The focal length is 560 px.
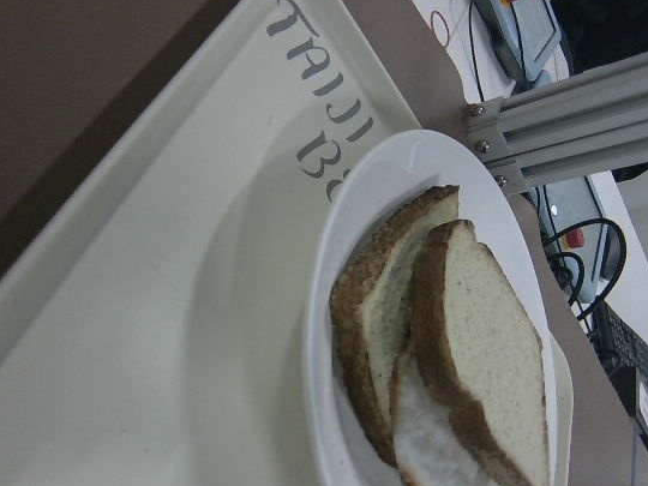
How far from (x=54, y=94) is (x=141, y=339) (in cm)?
8.3

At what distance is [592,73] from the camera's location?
360 mm

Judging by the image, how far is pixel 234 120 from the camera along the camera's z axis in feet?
0.760

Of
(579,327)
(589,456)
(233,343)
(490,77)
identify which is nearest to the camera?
(233,343)

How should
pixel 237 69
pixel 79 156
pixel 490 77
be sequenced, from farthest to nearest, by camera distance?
1. pixel 490 77
2. pixel 237 69
3. pixel 79 156

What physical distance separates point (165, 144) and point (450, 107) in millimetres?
240

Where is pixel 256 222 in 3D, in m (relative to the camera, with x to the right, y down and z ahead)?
(-0.028, -0.008, 0.230)

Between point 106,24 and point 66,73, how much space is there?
27 mm

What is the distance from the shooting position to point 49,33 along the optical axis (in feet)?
0.588

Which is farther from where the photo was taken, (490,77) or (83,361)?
(490,77)

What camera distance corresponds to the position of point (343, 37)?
294 mm

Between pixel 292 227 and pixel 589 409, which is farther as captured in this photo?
pixel 589 409

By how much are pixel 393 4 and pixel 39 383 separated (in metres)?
0.298

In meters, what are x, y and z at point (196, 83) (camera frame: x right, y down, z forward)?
(-0.050, -0.062, 0.217)

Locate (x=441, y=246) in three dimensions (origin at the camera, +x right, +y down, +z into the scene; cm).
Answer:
(5.5, 0.2, 26.0)

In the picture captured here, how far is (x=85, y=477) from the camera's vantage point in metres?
0.162

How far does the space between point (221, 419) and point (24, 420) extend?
67mm

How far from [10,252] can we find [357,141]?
0.181m

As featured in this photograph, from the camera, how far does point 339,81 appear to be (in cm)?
29.1

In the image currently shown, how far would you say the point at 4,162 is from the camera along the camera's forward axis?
0.162 metres

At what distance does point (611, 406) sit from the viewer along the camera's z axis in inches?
20.78

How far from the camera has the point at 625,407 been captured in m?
0.597

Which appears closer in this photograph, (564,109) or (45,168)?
(45,168)
